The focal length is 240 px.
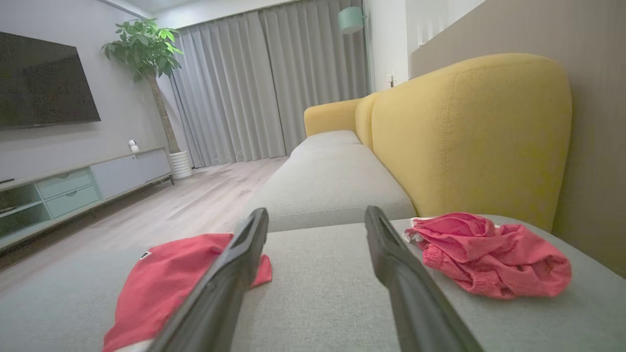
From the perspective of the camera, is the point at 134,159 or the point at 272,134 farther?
the point at 272,134

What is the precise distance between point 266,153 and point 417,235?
12.693 feet

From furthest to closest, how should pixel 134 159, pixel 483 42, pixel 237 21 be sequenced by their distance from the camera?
pixel 237 21 → pixel 134 159 → pixel 483 42

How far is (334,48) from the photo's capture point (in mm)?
3451

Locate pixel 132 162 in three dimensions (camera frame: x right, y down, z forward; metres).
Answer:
(-1.883, -0.339, 2.475)

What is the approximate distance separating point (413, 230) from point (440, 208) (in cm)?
30.0

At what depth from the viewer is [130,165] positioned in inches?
95.95

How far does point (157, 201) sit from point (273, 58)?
258.0 centimetres

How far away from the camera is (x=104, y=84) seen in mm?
2590

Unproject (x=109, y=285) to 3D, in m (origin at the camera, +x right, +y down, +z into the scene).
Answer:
(-0.355, 0.158, 0.408)

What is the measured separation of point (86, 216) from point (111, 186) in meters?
0.460

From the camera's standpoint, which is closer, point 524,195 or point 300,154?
point 524,195

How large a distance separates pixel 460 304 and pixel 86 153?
3240mm

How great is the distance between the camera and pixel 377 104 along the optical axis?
1.408 m

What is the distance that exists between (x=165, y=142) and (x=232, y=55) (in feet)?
5.371

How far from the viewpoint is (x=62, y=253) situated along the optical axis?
1536 mm

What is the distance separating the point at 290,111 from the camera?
3795 millimetres

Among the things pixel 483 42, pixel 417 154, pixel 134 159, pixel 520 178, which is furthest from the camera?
pixel 134 159

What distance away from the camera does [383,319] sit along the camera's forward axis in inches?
10.42

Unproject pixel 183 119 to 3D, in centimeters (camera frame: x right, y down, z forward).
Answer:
(-214.8, -126.2, 396.4)

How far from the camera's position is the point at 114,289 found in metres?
0.393

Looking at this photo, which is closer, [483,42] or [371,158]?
[483,42]

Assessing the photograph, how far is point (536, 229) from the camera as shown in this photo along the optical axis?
445mm
